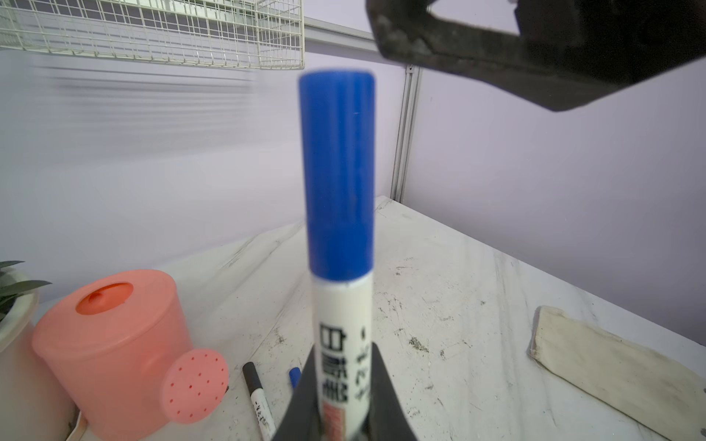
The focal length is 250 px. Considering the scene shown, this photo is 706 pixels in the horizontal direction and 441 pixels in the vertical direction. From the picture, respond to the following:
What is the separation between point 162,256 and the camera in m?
0.446

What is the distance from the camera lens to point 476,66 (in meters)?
0.067

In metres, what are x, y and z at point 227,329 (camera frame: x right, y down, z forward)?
(-0.165, 0.146, 0.343)

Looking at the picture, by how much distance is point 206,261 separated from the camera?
0.462 meters

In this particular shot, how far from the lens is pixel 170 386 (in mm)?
161

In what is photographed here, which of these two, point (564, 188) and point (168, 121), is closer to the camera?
point (168, 121)

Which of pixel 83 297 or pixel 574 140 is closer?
pixel 83 297

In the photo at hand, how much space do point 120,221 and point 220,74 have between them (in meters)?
0.272

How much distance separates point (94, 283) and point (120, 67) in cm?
27.6

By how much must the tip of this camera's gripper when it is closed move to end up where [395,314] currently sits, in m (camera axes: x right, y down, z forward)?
(0.077, 0.090, 0.290)

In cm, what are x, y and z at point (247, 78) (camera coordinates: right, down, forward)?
(-17.5, -22.9, 43.9)

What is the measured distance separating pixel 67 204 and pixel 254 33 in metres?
0.361

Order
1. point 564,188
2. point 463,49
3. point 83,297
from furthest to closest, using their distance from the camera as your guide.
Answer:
1. point 564,188
2. point 83,297
3. point 463,49

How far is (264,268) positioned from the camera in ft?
1.497

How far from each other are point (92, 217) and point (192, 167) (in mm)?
151

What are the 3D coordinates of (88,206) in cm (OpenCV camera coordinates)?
(-37.8, -1.4, 36.2)

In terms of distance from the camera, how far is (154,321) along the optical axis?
8.22 inches

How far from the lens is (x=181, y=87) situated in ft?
1.264

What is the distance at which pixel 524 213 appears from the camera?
0.557 metres

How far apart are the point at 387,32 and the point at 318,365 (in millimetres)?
76

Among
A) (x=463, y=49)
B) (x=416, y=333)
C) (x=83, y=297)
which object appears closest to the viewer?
(x=463, y=49)

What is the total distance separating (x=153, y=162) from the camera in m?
0.395

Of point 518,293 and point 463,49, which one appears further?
point 518,293

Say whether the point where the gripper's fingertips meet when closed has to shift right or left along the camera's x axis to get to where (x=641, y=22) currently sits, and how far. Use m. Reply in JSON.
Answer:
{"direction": "right", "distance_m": 0.086}

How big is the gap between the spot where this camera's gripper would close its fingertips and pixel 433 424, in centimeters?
24.6

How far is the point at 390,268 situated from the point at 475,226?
311 millimetres

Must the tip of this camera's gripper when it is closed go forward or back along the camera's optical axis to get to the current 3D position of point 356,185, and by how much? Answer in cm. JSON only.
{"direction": "back", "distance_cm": 5.1}
